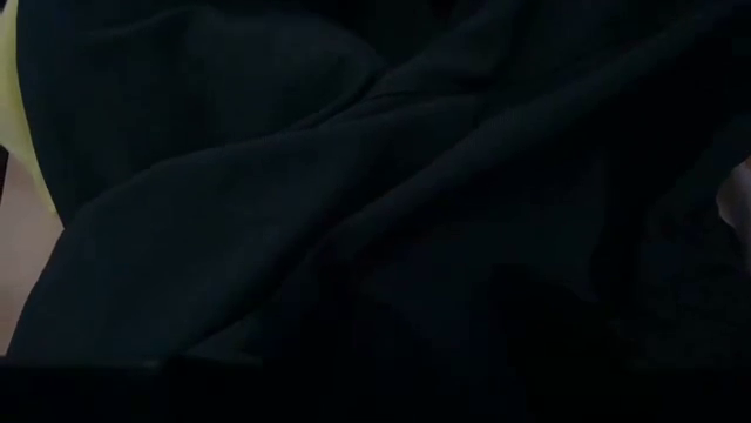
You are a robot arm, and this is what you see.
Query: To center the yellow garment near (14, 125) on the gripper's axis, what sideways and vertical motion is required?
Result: left: 20.5 cm and up: 2.9 cm
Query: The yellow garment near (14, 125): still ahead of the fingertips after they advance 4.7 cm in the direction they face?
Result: yes
